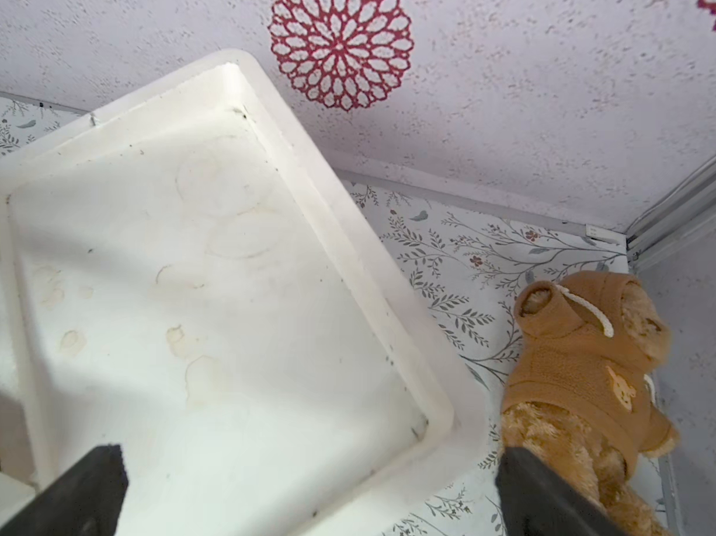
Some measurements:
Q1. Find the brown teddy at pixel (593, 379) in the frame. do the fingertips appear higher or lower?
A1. lower

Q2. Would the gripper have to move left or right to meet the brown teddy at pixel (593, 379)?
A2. right

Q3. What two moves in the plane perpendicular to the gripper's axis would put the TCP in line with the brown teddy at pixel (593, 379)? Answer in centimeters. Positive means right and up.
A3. 25.7, -17.3

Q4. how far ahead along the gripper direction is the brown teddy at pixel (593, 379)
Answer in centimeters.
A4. 21.2

